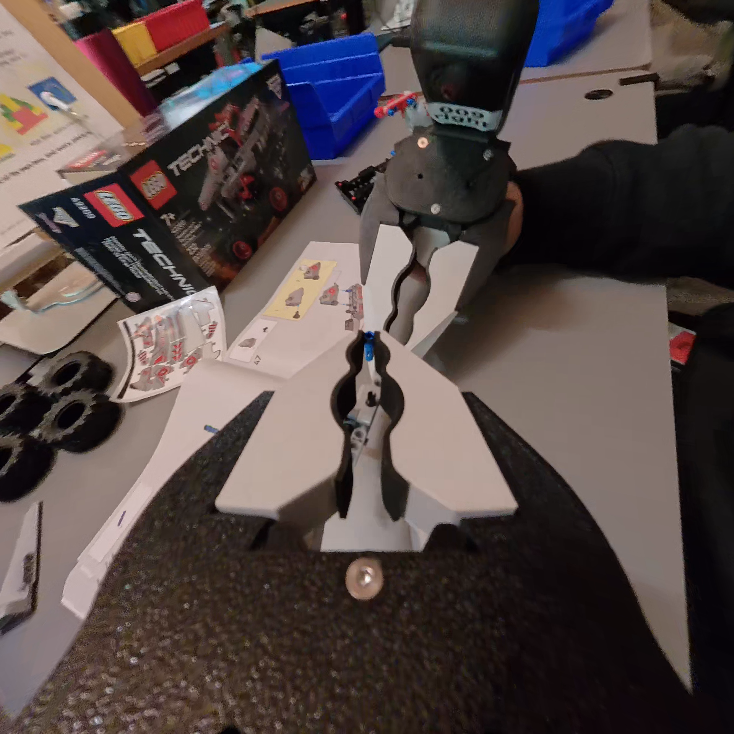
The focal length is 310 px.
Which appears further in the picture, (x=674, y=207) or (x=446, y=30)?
(x=674, y=207)

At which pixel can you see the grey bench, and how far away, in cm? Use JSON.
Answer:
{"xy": [556, 357], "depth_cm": 23.2}

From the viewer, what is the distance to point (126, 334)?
0.34 m

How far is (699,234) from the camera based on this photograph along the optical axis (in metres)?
0.22

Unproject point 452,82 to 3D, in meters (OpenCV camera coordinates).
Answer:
(0.036, -0.122, 0.132)

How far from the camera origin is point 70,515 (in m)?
0.24

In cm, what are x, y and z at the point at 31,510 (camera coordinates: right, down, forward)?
(-27.3, 11.7, 25.0)

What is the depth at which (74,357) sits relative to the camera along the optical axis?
314mm

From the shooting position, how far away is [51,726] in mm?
39

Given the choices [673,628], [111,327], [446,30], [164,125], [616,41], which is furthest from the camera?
[616,41]

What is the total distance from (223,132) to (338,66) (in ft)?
1.31

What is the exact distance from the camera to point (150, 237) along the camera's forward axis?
29.6cm

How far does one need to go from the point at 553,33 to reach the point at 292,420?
770mm

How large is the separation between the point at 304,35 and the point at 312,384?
406.1cm

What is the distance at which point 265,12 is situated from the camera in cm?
244.4

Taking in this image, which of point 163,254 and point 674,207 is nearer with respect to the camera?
point 674,207

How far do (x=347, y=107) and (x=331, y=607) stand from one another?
625 millimetres

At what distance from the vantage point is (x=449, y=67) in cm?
12.2
